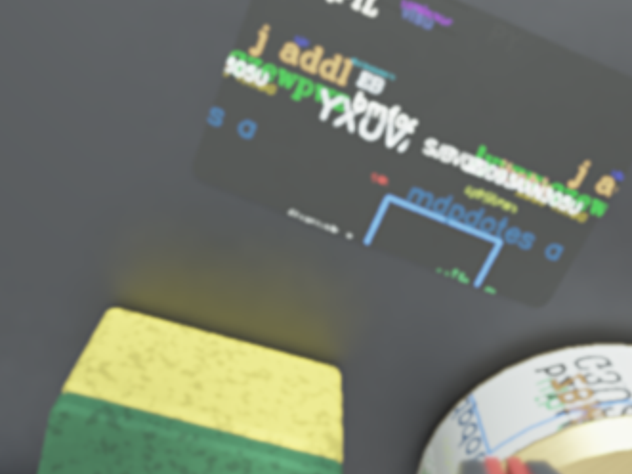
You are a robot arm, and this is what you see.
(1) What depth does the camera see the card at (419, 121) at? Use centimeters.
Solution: 15.4 centimeters
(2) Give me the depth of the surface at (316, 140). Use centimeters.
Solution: 15.6 centimeters
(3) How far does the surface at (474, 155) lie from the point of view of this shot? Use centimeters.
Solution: 15.6 centimeters
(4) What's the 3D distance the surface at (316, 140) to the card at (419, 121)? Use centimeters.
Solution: 2.2 centimeters
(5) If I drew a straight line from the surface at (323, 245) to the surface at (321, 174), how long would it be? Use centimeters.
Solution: 1.7 centimeters
